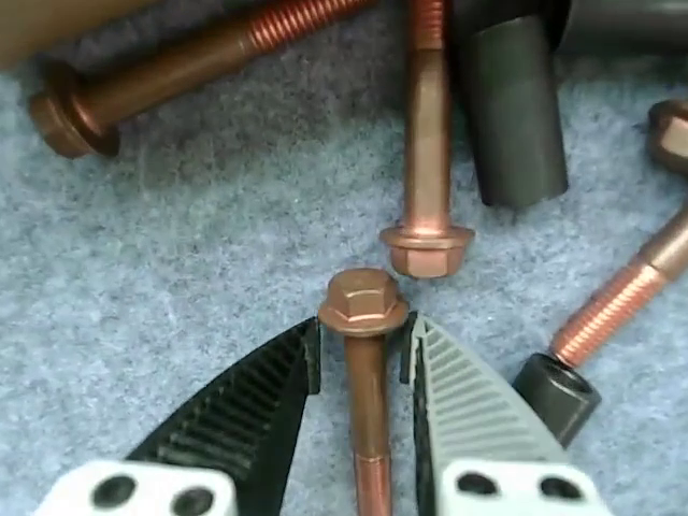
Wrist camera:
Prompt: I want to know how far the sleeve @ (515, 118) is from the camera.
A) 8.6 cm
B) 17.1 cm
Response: A

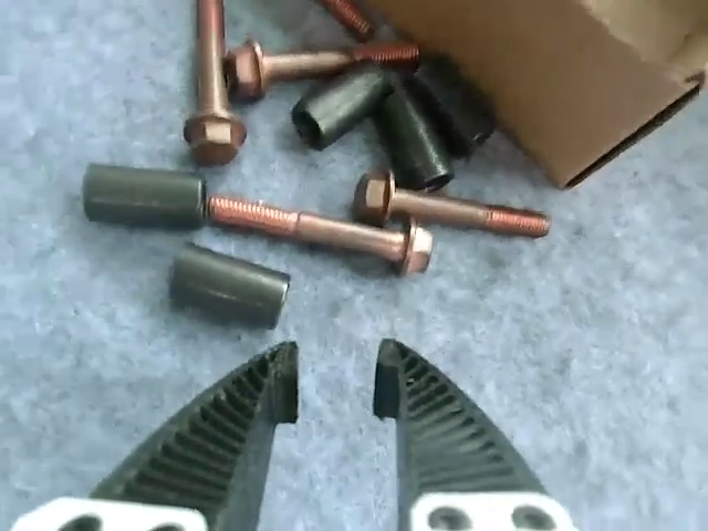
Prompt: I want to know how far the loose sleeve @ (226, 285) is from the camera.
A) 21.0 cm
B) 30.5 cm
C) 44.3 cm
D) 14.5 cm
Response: D

